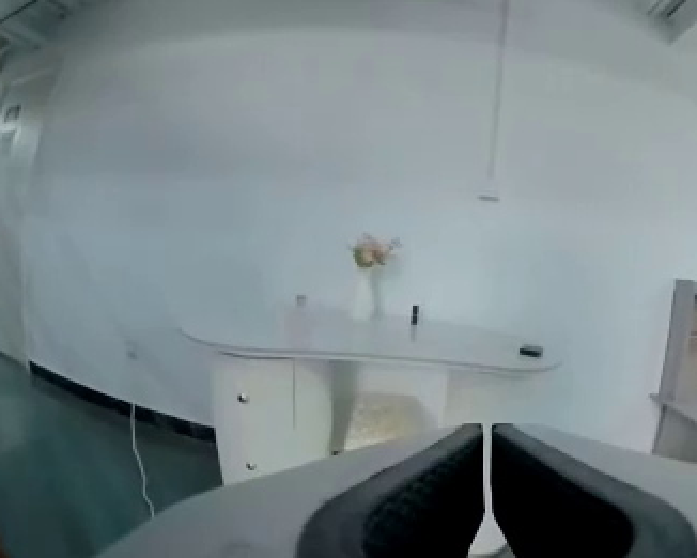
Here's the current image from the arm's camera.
| measured depth of pixel <405, 398> | 1.29 m |
| depth to pixel <206, 122> | 1.54 m |
| camera depth of pixel <689, 223> | 0.96 m |
| depth at pixel <317, 219> | 1.41 m |
| pixel <428, 210> distance from pixel <362, 400> | 0.81 m |
| depth of pixel <428, 210> | 1.29 m |
| estimated 3D distance, pixel <206, 122> to pixel <317, 219> | 0.76 m |
